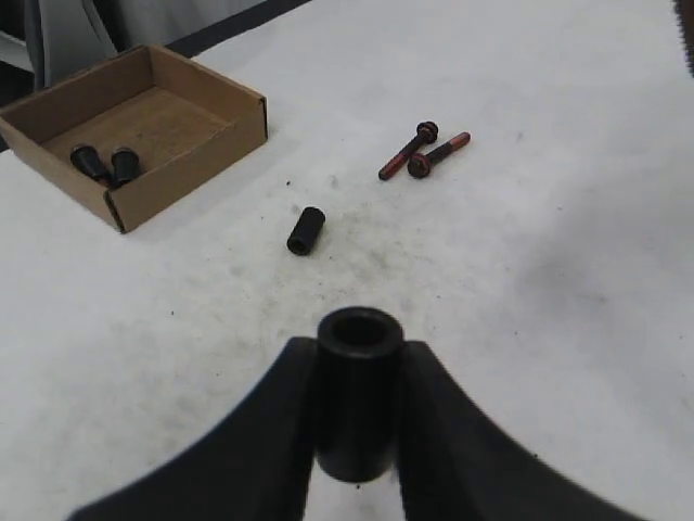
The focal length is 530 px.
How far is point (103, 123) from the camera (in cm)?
48.5
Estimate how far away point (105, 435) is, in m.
0.28
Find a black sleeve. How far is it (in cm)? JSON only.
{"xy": [356, 406], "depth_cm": 10.4}
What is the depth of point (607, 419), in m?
0.28
